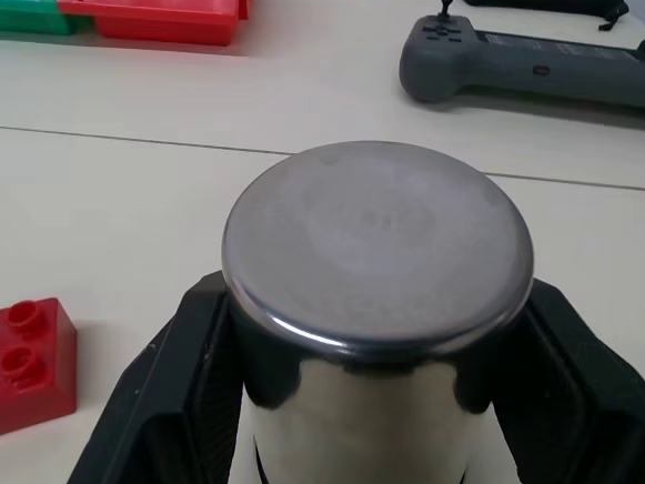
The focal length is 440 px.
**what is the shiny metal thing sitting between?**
it's between the two black gripper fingers.

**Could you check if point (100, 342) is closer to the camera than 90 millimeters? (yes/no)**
No

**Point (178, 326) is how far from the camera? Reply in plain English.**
Roughly 67 millimeters.

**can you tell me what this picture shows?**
a gripper's black fingers are around a shiny metal cup-like object over a pale surface, with a red toy brick, red and green plastic items and a dark grey device with a small joystick around it.

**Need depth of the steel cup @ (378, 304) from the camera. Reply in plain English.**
It's about 61 millimeters away.

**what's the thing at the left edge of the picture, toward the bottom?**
it's a red toy building brick with round studs on top.

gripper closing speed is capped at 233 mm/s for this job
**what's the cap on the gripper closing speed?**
233 mm/s

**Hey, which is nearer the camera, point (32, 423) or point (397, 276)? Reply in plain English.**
Pretty sure it's point (397, 276).

